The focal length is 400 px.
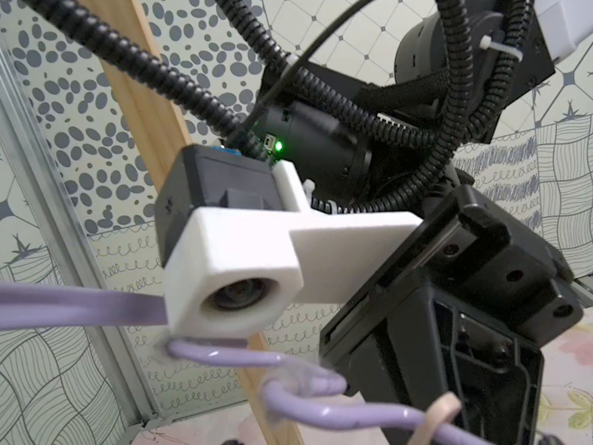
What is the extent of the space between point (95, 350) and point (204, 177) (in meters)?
0.611

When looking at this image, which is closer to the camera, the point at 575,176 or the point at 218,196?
the point at 218,196

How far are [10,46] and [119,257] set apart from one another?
0.272m

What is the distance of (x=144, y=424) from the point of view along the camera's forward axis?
26.22 inches

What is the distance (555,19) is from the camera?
0.194 metres

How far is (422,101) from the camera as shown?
0.612 ft

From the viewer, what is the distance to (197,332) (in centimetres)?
12.0

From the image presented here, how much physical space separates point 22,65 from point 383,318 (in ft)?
2.027

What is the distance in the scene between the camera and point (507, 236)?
5.02 inches

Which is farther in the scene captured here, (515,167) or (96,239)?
(96,239)

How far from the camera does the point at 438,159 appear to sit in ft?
0.551

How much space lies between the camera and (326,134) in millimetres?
197

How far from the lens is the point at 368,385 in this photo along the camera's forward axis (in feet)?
0.465

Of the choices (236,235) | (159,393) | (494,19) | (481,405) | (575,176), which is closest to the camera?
(236,235)

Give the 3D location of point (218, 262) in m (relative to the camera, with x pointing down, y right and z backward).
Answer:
(0.009, -0.018, -0.105)

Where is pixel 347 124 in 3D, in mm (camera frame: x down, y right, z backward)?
(-45, 27, -197)

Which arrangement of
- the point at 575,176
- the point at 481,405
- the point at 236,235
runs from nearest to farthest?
the point at 236,235, the point at 481,405, the point at 575,176

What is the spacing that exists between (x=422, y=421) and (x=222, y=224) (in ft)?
0.235

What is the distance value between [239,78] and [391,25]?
0.213m

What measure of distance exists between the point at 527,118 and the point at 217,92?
0.445 metres

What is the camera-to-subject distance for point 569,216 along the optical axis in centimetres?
57.1

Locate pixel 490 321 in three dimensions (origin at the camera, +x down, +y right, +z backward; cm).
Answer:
(3.5, 7.2, -13.5)

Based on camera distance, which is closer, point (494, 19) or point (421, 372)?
point (421, 372)
